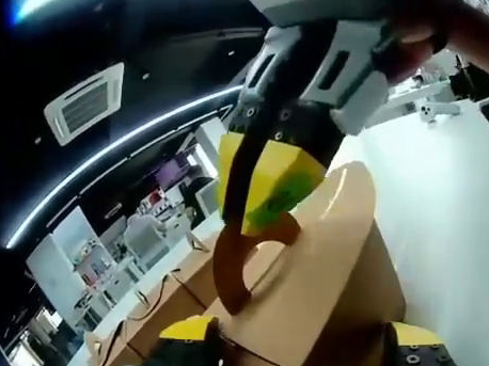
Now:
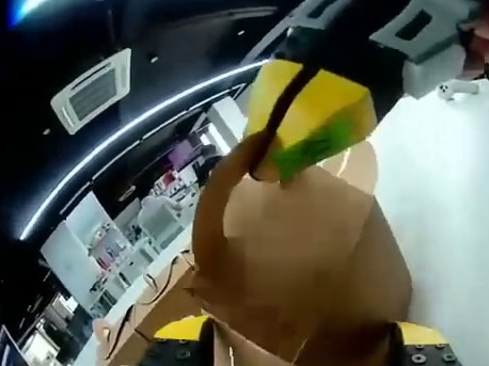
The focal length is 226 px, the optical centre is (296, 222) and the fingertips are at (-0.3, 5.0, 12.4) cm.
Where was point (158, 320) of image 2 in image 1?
[150, 336]
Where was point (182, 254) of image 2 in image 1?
[171, 273]
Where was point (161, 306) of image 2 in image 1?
[153, 322]
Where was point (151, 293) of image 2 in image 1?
[142, 309]
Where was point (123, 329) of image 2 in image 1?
[114, 343]
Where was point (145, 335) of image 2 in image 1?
[138, 350]
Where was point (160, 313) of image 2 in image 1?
[152, 328]
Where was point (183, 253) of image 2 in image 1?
[173, 272]
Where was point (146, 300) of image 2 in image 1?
[138, 315]
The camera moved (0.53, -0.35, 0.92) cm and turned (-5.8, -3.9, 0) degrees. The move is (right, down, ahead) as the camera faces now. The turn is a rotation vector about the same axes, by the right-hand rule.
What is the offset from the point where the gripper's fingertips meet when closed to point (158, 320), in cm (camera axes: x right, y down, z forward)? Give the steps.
In image 1: (150, 336)
Lens distortion: too large to triangulate
Depth by eye ≈ 18.5 cm
Right of the camera ≈ -14.4 cm
Down from the camera ≈ 10.2 cm
Offset = (right, down, depth) - fingertips = (-14.4, 10.2, 18.5) - (-0.3, 5.0, 12.4) = (-14.1, 5.2, 6.1) cm
Would closing now pinch that exact spot? no
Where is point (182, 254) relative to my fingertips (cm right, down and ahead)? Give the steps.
In image 1: (171, 273)
Lens distortion: too large to triangulate
Depth by eye ≈ 25.5 cm
Right of the camera ≈ -14.4 cm
Down from the camera ≈ 4.1 cm
Offset = (right, down, depth) - fingertips = (-14.4, 4.1, 25.5) - (-0.3, 5.0, 12.4) = (-14.1, -0.9, 13.1) cm
Would closing now pinch that exact spot? no
